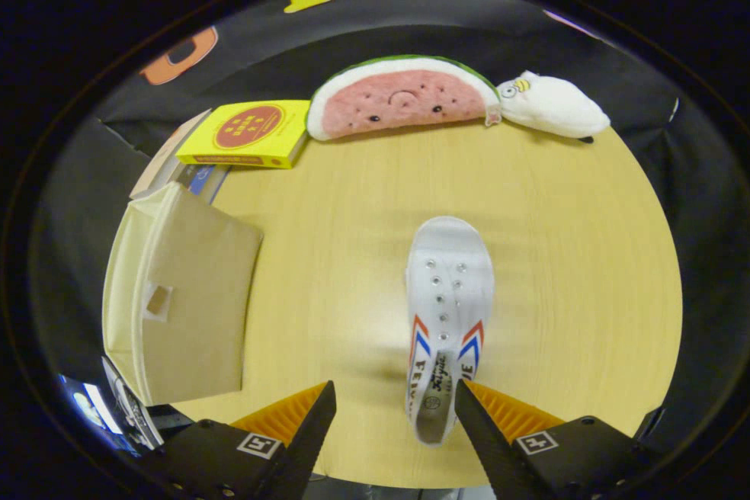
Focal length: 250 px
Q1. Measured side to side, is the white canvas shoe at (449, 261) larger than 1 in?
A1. Yes

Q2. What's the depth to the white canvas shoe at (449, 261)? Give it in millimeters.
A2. It's roughly 212 mm from the lens.

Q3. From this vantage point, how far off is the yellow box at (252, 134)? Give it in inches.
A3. Depth: 11.0 in.

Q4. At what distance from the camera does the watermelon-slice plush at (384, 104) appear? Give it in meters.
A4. It's 0.238 m away.

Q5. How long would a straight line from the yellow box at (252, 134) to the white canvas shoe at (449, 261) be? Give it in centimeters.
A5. It's about 39.5 cm.

